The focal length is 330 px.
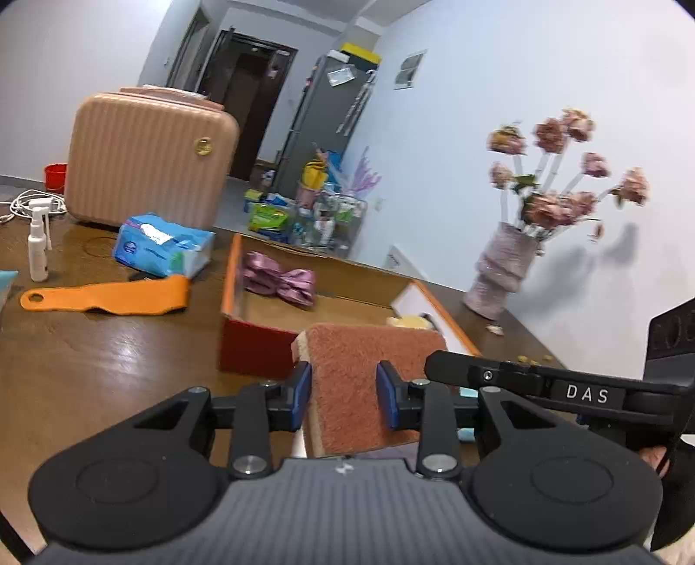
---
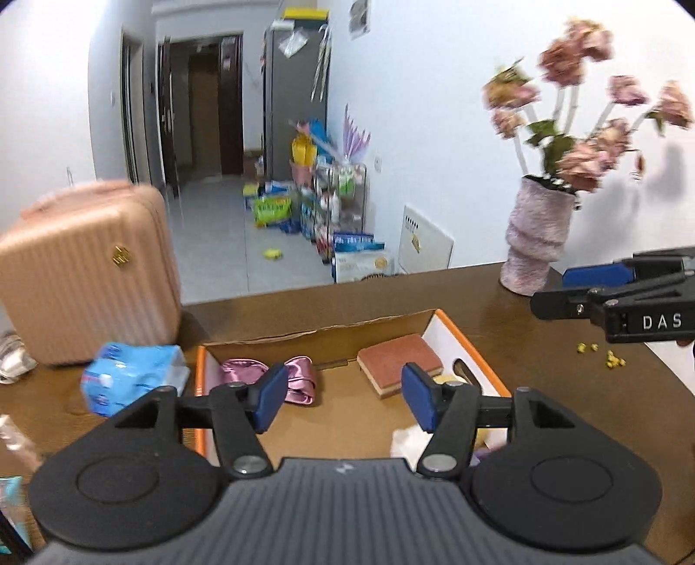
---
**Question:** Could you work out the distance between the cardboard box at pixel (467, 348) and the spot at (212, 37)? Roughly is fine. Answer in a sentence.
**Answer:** A straight line from the cardboard box at pixel (467, 348) to the spot at (212, 37) would be 4555 mm long.

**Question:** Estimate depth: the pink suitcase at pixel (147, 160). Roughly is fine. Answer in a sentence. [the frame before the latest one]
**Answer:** The camera depth at the pink suitcase at pixel (147, 160) is 413 mm.

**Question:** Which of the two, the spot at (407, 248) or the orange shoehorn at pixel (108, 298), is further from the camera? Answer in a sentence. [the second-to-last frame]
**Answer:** Of the spot at (407, 248) and the orange shoehorn at pixel (108, 298), the more distant from the viewpoint is the spot at (407, 248).

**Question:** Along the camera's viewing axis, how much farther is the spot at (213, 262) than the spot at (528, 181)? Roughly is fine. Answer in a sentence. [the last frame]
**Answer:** The spot at (213, 262) is more remote from the camera than the spot at (528, 181) by 1639 mm.

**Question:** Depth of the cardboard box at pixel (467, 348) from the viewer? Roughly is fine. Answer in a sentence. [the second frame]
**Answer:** The depth of the cardboard box at pixel (467, 348) is 381 mm.

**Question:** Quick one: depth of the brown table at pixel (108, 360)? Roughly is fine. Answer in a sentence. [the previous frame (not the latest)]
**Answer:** The brown table at pixel (108, 360) has a depth from the camera of 248 mm.

